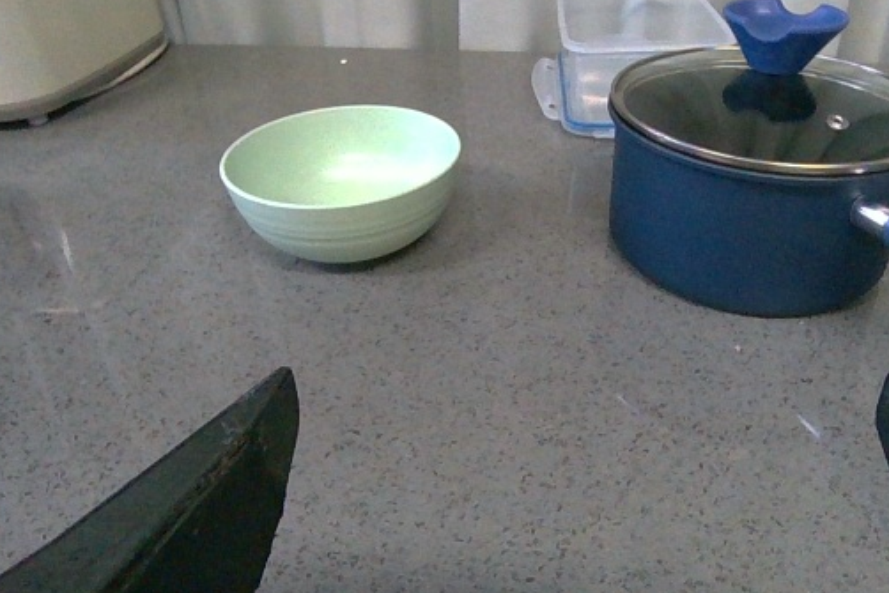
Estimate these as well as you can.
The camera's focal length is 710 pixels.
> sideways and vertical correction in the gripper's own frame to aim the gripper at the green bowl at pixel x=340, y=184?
Left: 12.2 centimetres; down: 13.4 centimetres
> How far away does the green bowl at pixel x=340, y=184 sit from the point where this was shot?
45.6 centimetres
